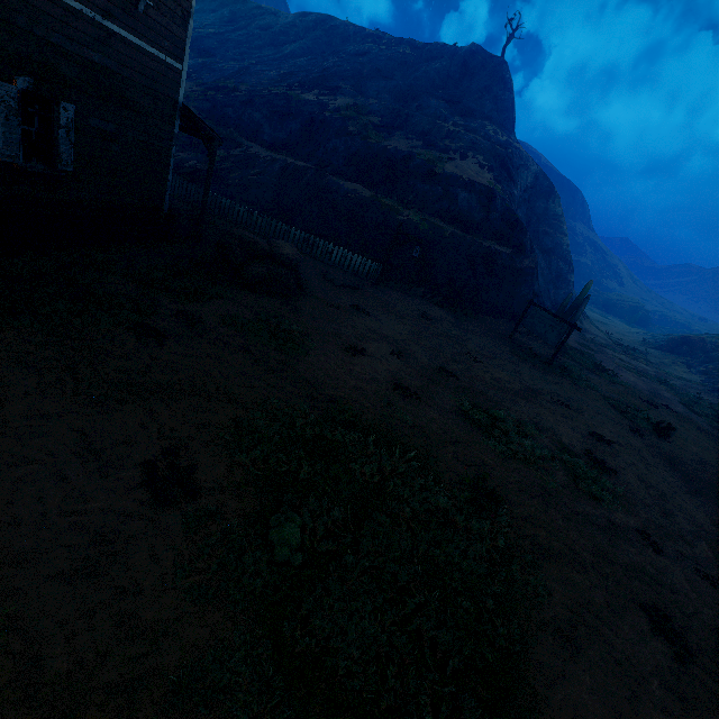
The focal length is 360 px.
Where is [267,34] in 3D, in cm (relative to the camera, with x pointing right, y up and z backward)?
(-1150, 4085, -4516)

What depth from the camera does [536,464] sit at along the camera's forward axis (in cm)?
824

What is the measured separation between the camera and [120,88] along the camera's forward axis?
8734 mm

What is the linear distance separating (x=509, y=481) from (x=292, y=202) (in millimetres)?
18817

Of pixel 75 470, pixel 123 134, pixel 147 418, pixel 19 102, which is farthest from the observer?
pixel 123 134

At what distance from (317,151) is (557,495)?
26.6m

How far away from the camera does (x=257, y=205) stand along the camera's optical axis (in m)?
20.0

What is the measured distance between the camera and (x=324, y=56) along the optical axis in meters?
39.2

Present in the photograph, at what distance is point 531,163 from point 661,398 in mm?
26630

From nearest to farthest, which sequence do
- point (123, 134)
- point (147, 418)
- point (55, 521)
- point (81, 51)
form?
point (55, 521) < point (147, 418) < point (81, 51) < point (123, 134)

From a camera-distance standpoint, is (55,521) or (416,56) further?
(416,56)

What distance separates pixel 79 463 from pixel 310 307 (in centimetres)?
828

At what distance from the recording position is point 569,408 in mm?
12461

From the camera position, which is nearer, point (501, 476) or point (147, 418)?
point (147, 418)

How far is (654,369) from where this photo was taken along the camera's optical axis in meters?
29.0

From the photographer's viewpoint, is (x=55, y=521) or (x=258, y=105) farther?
(x=258, y=105)

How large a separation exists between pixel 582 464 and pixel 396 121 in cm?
3081

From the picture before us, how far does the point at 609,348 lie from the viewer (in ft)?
97.8

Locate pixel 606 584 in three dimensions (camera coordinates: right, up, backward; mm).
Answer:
(3883, -3546, -5660)

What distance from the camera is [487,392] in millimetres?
11031

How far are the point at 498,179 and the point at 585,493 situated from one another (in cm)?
2692

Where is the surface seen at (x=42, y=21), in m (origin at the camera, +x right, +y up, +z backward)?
(-6.04, 6.42, -6.84)

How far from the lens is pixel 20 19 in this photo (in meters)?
6.55
